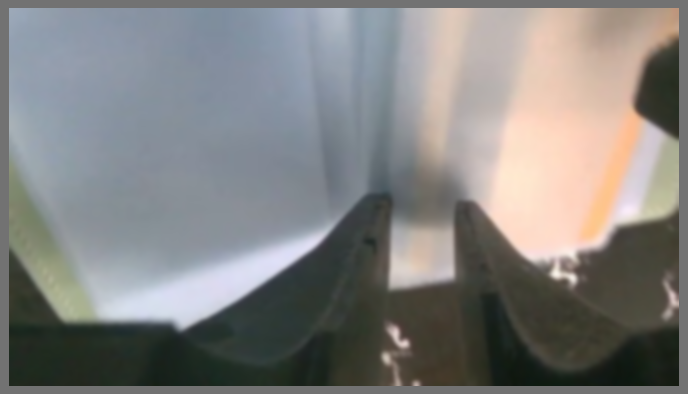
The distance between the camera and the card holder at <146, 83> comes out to 12 cm.
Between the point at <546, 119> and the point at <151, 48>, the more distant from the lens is the point at <546, 119>.
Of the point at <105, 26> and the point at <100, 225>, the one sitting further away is the point at <100, 225>.
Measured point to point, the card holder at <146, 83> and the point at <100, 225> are 3 cm apart.
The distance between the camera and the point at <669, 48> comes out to 10 cm.
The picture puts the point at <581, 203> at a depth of 16 cm.
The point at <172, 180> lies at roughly 13 cm from the camera.
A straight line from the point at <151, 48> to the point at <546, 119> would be 8 cm long.
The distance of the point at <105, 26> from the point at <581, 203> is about 11 cm.
